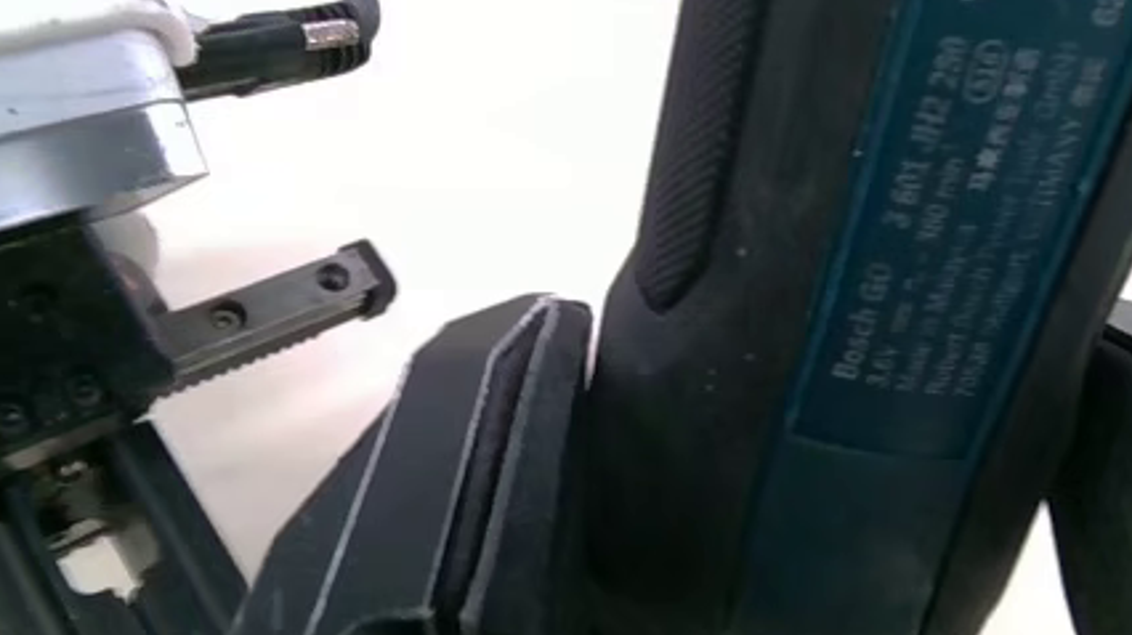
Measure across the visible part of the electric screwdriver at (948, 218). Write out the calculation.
Physical size ≈ 3.2 cm
Edge pixels: (668, 97), (1116, 291)
Size in pixels = √((1116 − 668)² + (291 − 97)²) = 488 px
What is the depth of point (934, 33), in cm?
5.9
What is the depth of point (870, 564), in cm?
7.5
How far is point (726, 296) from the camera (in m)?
0.068
